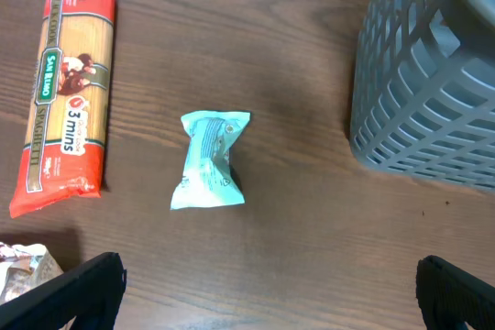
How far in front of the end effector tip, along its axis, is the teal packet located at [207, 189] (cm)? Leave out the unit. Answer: 20.7
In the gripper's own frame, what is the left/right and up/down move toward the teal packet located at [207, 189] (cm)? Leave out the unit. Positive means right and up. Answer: (-6.9, -9.3)
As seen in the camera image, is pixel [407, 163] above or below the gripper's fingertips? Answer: above
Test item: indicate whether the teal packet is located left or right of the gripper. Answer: left
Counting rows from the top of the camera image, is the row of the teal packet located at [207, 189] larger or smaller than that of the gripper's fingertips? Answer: smaller
